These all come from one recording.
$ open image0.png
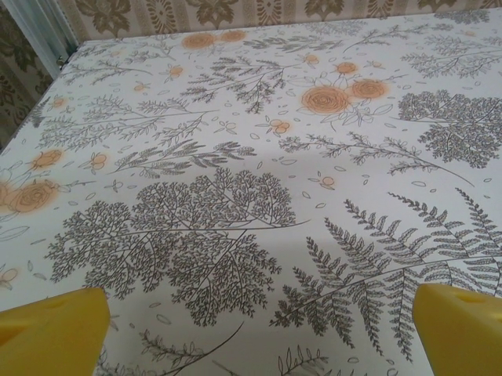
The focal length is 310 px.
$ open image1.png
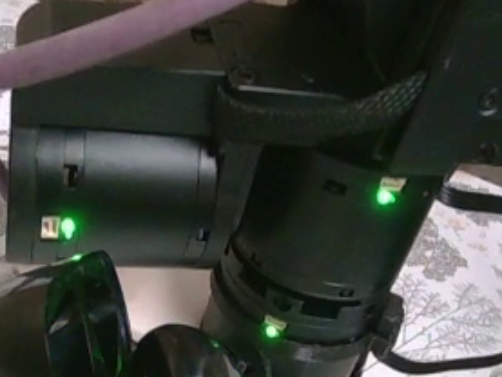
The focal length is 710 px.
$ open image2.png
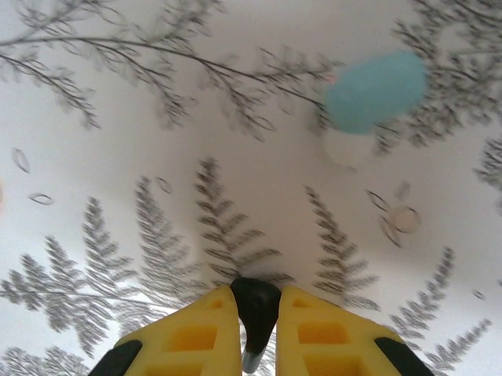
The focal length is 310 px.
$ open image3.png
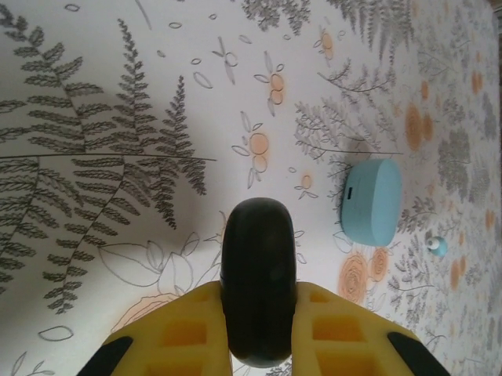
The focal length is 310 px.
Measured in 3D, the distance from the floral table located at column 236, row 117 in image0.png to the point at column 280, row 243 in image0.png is 12.6 cm.
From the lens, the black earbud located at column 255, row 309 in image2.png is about 8.9 cm away.
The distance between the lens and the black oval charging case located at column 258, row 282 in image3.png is 7.0 cm.
